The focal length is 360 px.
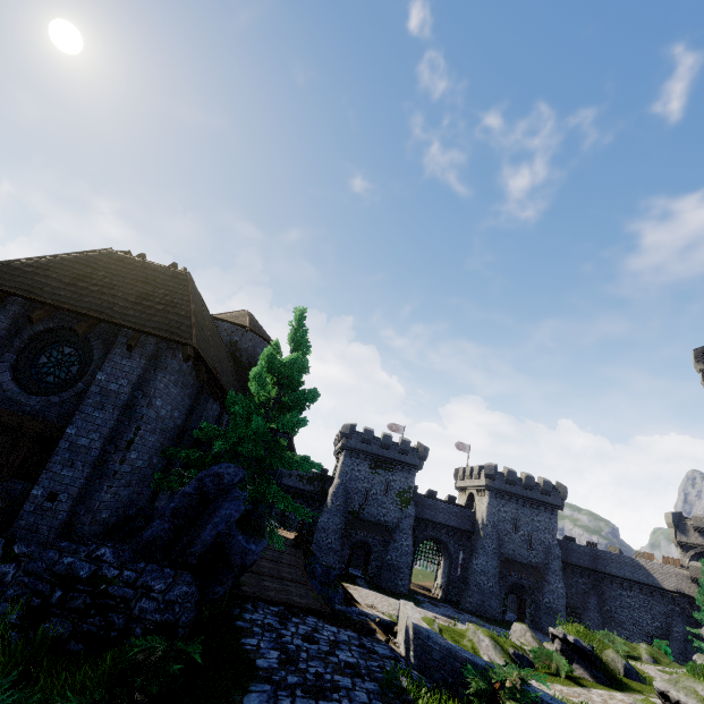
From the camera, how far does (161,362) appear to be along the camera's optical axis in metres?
10.4

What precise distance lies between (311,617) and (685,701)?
12.0 metres

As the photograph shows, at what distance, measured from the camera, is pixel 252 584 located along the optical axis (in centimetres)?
1122

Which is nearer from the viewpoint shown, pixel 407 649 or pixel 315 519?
pixel 407 649

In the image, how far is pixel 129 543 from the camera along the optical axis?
910 centimetres

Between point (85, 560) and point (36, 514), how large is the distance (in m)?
1.63

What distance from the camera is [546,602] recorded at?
141 ft

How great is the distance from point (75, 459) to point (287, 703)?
23.8 ft

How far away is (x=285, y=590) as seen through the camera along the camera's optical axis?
1158 centimetres

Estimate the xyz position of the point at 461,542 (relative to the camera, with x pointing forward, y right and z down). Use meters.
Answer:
(47.91, 14.66, 25.44)

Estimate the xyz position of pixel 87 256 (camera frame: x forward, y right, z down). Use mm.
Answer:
(12406, -8931, -3201)

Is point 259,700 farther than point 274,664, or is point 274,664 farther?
point 274,664

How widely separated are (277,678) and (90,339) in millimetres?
9566

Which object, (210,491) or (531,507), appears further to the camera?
(531,507)

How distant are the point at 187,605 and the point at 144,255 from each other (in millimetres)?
11602

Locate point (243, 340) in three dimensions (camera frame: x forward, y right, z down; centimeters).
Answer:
(2401, -717, -71)

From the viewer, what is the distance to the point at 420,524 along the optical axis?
4787 centimetres

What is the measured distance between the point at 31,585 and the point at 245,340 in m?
17.3

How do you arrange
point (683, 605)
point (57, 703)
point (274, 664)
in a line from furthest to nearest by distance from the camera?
point (683, 605) > point (274, 664) > point (57, 703)

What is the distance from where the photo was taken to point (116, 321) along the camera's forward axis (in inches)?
398

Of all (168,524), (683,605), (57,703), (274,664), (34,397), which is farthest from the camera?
(683,605)

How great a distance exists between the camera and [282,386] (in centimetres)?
1424

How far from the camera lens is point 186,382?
39.1ft
